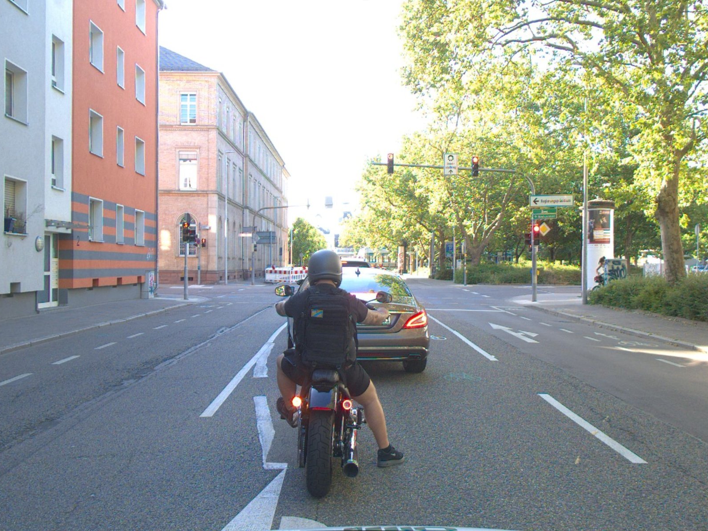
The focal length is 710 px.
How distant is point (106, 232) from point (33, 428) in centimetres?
1904

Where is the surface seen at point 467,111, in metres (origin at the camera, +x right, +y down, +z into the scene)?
(3.78, -4.89, 23.74)

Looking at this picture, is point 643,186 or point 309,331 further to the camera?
point 643,186

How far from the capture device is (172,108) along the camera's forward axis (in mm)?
48204

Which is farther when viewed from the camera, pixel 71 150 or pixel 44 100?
pixel 71 150

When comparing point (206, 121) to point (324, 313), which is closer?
point (324, 313)

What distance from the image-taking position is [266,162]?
7613cm

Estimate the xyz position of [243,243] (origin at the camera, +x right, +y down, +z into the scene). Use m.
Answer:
(-9.33, -1.79, 60.14)

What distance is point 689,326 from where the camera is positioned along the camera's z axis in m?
17.2

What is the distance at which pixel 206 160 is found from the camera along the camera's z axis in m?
48.3

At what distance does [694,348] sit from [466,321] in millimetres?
6428

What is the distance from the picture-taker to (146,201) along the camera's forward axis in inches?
1168

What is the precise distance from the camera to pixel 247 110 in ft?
194

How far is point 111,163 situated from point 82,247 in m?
3.98

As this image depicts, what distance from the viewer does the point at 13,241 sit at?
1796 cm

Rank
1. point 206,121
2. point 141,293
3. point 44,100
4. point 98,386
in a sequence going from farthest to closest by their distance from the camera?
point 206,121
point 141,293
point 44,100
point 98,386

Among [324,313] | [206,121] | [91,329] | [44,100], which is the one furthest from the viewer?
[206,121]

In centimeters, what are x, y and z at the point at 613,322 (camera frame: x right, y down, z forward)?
(697, 147, 1916)

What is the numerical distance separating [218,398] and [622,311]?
56.7 ft

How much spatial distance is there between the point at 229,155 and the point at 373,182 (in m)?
23.1

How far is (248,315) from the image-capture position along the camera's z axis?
21.7 metres

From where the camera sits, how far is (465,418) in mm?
7180

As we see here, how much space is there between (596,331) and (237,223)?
42.9 m
